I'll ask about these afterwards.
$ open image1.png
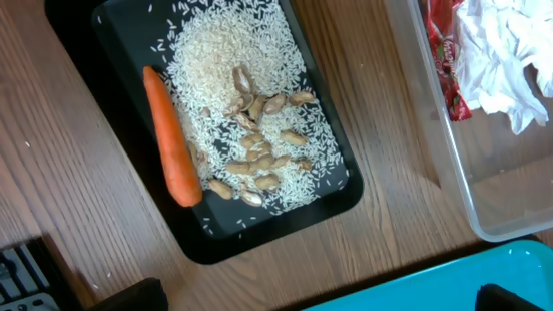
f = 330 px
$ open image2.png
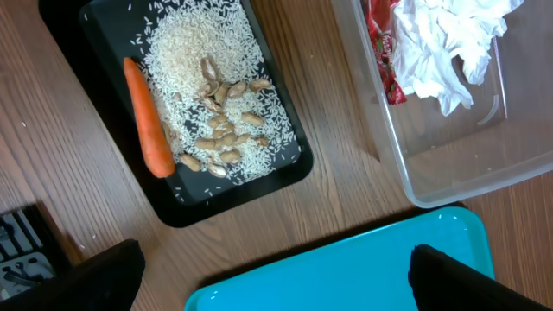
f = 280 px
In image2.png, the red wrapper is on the right.
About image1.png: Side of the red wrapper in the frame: right.
